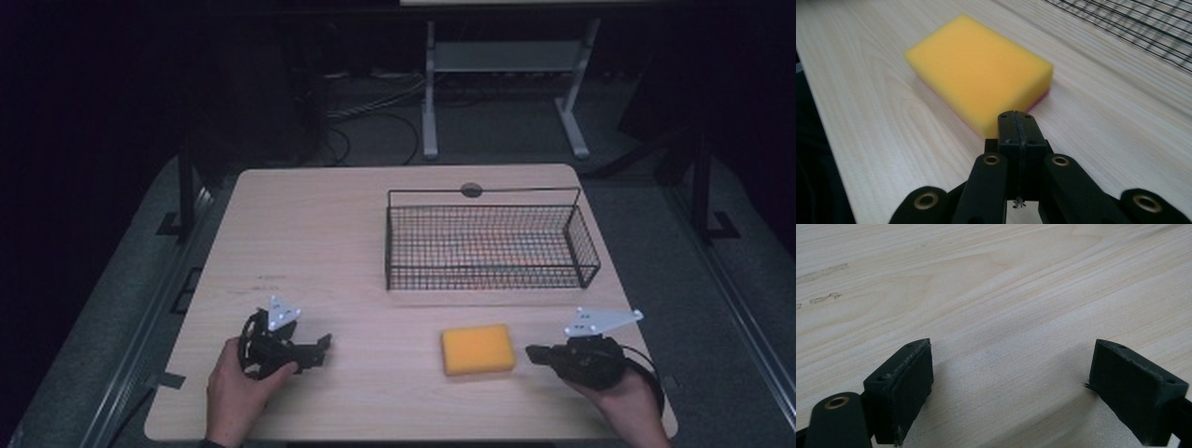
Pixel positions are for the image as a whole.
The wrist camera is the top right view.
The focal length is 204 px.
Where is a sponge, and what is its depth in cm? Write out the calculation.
Location: (978, 70)
Opposite edges: (946, 102), (1008, 40)
Apparent size = √((1008 − 946)² + (102 − 40)²) = 88 px
Real size ≈ 6.8 cm
Depth = focal length × real size / apparent size = 204 × 6.8 / 88 = 15.8 cm
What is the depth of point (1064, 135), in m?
0.147
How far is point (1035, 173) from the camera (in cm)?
7.5
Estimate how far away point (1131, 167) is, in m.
0.129
